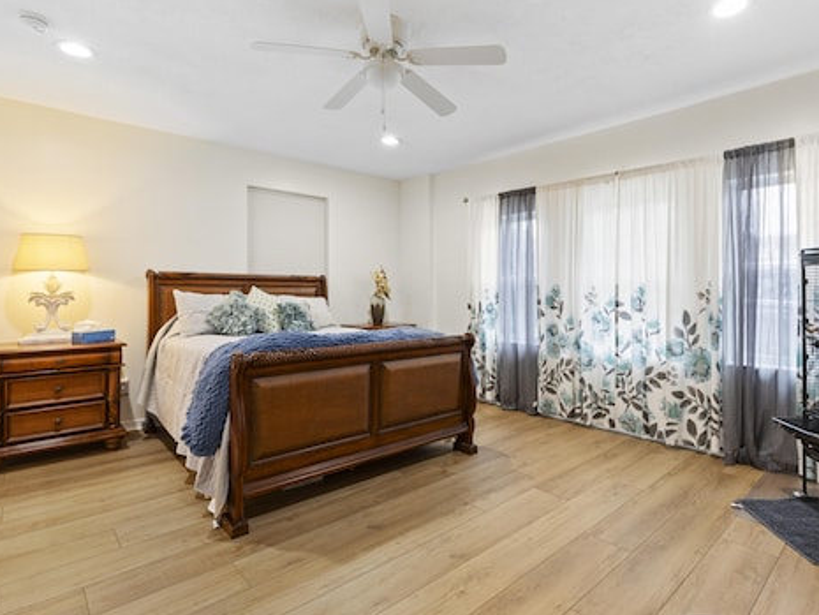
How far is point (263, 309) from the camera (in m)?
3.988
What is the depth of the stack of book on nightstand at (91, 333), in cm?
333.2
